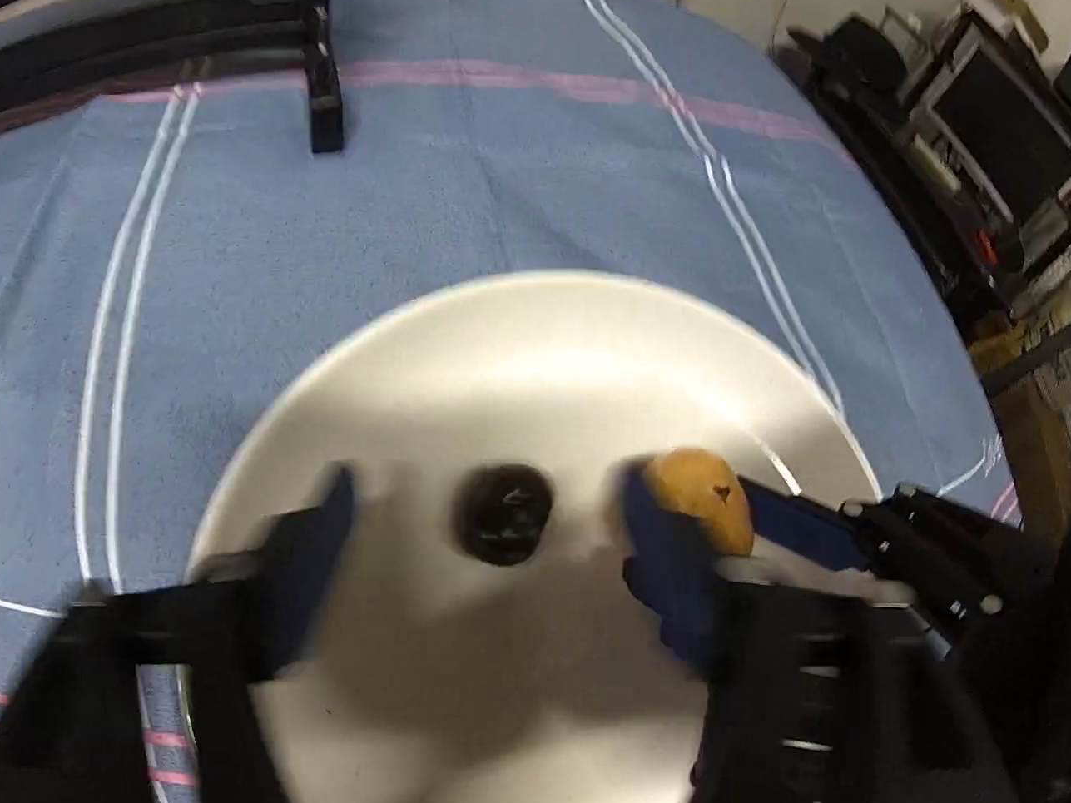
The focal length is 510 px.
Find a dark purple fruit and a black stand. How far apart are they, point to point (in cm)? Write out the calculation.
Dark purple fruit: pixel (507, 515), depth: about 15.0 cm
Black stand: pixel (320, 58), depth: about 22.2 cm
Gap in the image plane: about 21.5 cm
Depth gap = 22.2 - 15.0 = 7.2 cm
Straight-line distance = sqrt(gap in the image plane^2 + depth gap^2) = sqrt(21.5^2 + 7.2^2) = 22.7 cm
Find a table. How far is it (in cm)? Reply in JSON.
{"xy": [488, 157], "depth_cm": 24.5}
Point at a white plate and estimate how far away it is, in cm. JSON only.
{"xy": [569, 341], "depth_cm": 17.8}
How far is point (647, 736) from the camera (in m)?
0.127
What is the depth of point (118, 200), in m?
0.192
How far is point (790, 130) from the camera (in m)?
0.330
